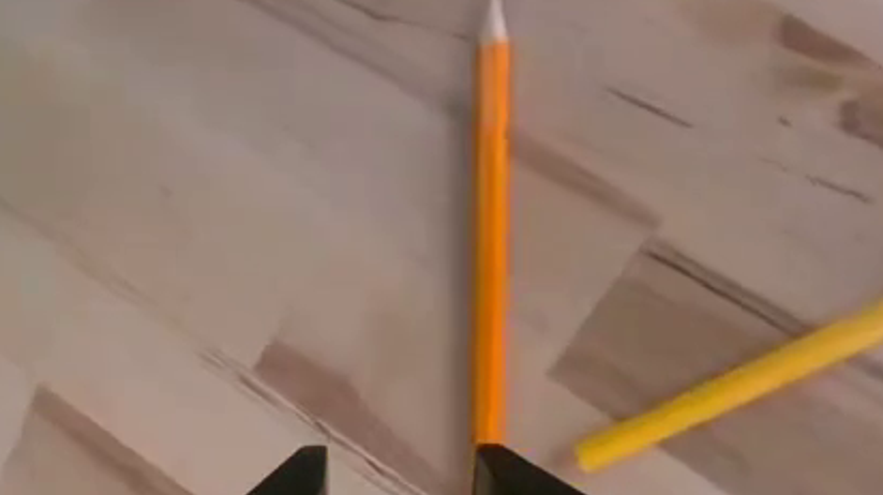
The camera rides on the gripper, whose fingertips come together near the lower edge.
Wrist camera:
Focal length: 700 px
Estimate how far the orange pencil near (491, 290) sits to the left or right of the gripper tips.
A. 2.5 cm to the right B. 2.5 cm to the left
A

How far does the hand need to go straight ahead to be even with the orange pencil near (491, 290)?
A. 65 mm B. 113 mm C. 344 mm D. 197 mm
A

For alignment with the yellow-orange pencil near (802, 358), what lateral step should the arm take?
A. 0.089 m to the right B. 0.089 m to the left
A

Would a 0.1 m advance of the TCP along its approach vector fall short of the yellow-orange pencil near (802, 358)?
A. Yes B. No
B

